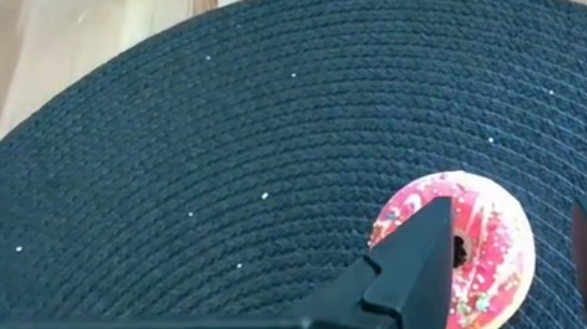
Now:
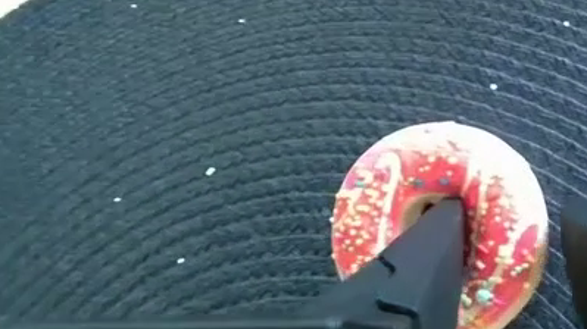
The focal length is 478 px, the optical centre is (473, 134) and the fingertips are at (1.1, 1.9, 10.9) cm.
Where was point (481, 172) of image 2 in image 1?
[483, 209]
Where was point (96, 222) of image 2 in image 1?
[174, 231]
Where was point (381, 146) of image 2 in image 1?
[408, 188]
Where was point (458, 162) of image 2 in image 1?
[465, 201]
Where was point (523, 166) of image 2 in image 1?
[515, 205]
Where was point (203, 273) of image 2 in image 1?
[256, 277]
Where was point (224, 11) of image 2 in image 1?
[279, 66]
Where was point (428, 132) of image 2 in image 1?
[443, 179]
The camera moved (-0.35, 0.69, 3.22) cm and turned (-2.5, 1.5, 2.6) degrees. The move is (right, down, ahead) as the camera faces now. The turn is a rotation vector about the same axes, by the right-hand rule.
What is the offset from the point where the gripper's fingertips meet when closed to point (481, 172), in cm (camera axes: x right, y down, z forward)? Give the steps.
Same point in image 1: (483, 209)
Lens distortion: small
Without the rotation = (483, 209) rotated by (2.5, -1.5, -2.6) degrees = (473, 188)
Shift in y = 188 − 172 = 16 px
Pixels from centre = 188 − 134 = 54 px
Depth = (focal length × move down − pixels from centre × move ahead) ÷ shift = (478 × 0.69 − 54 × 3.22) ÷ 16 = (329.82 − 173.88) ÷ 16 = 155.94 ÷ 16 = 9.7 cm
Right of the camera = (x − centre x) × depth ÷ focal length = (481 − 473) × 9.7 ÷ 478 = 0.2 cm
Down from the camera = (y − centre y) × depth ÷ focal length = (172 − 134) × 9.7 ÷ 478 = 0.8 cm
Offset = (right, down, depth) − fingertips = (0.2, 0.8, 9.7) − (1.1, 1.9, 10.9) = (-0.9, -1.1, -1.2) cm
Between the fingers? maybe
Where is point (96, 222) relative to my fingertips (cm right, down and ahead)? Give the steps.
Same point in image 1: (174, 231)
Lens distortion: small
Without the rotation = (174, 231) rotated by (2.5, -1.5, -2.6) degrees = (163, 225)
Shift in x = 163 − 96 = 67 px
Pixels from centre = 163 − 473 = -310 px
Depth = (focal length × move right − pixels from centre × move ahead) ÷ shift = (478 × (-0.35) − (-310) × 3.22) ÷ 67 = (-167.3 − (-998.2)) ÷ 67 = 830.9 ÷ 67 = 12.4 cm
Right of the camera = (x − centre x) × depth ÷ focal length = (96 − 473) × 12.4 ÷ 478 = -9.8 cm
Down from the camera = (y − centre y) × depth ÷ focal length = (222 − 134) × 12.4 ÷ 478 = 2.3 cm
Offset = (right, down, depth) − fingertips = (-9.8, 2.3, 12.4) − (1.1, 1.9, 10.9) = (-10.9, 0.4, 1.5) cm
Between the fingers? no
